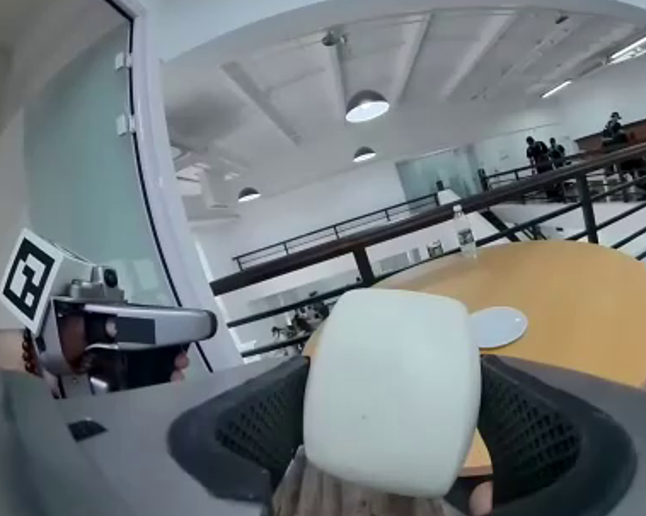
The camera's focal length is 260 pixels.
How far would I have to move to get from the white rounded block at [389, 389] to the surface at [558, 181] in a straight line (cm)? 156.2 centimetres.
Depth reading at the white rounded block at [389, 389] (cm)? 7.1 centimetres.
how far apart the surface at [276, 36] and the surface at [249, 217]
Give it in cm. 565.6 centimetres.
